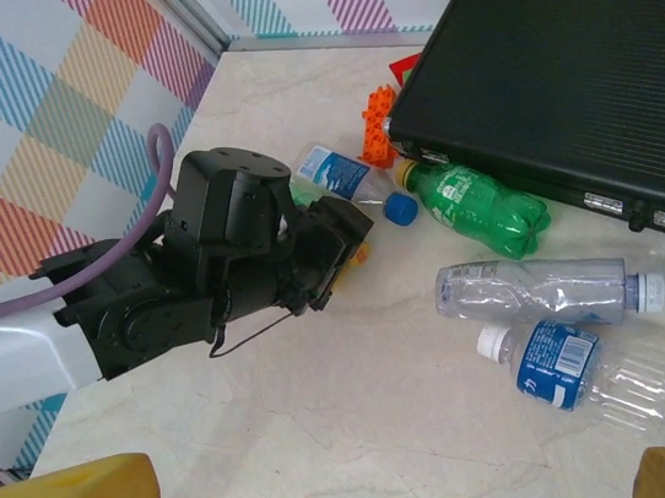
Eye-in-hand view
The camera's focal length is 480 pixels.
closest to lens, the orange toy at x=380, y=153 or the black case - The black case
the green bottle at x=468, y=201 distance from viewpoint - 435mm
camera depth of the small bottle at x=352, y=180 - 498mm
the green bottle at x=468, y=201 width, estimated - 58mm
